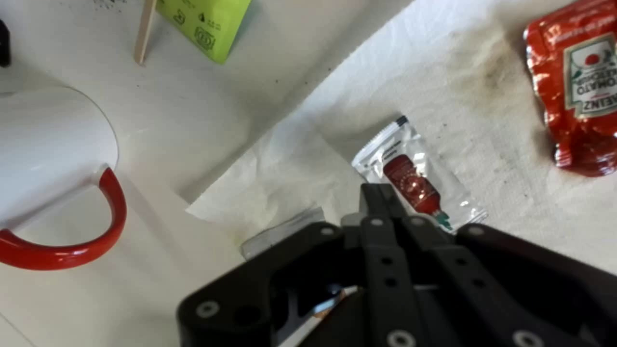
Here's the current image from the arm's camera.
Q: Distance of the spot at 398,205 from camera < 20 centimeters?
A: Yes
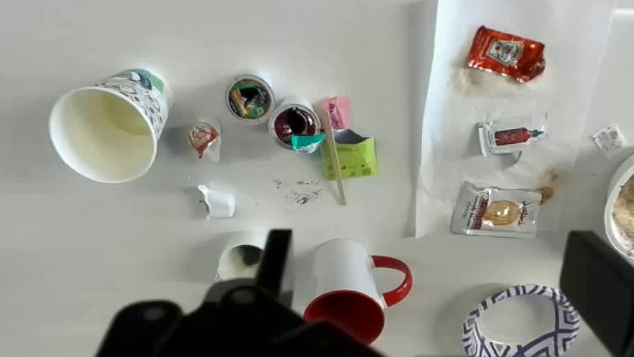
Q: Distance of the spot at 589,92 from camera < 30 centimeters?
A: No
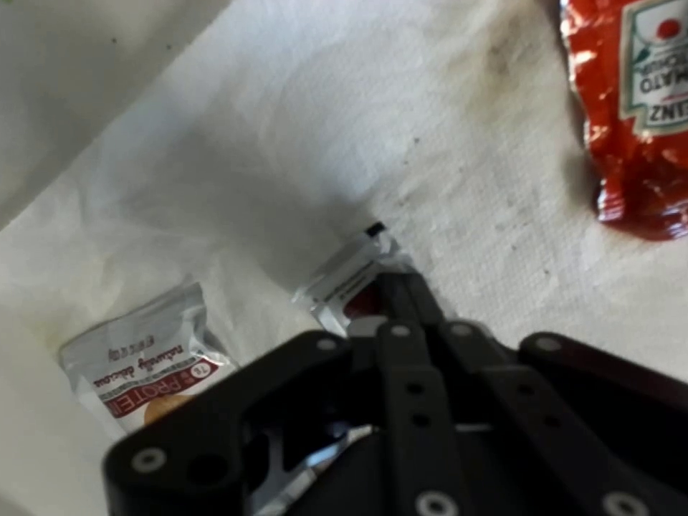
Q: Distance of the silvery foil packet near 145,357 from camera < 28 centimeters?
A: Yes
